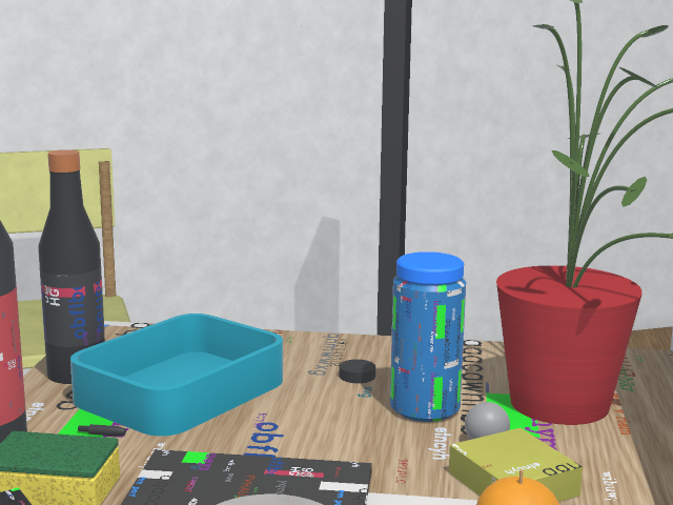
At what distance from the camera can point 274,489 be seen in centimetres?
82.3

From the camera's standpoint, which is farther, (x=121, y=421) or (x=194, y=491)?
(x=121, y=421)

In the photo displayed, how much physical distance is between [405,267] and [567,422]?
212mm

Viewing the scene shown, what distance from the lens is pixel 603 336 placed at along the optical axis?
933 mm

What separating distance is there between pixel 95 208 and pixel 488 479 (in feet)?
6.619

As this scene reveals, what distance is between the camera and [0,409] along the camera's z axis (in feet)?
2.819

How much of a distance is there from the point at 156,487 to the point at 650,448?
433mm

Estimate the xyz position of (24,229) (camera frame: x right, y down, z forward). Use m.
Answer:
(-0.791, -0.057, 2.638)

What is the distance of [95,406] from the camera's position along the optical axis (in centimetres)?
97.7

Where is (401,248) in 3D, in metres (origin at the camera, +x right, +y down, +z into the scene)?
(0.134, -0.008, 2.147)

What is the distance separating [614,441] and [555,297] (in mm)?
139

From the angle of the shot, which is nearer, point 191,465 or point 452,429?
point 191,465

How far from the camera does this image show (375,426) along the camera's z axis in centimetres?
96.1

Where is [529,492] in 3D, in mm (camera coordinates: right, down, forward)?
(135, 168, 729)

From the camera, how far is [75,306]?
3.375ft

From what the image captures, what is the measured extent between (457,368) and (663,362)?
0.288 meters

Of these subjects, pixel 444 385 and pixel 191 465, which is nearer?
pixel 191 465

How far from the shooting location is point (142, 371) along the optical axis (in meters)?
1.075

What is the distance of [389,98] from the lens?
2.000 metres

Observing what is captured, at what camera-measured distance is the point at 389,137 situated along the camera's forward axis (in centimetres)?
202.0

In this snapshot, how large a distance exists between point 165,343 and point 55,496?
313 millimetres
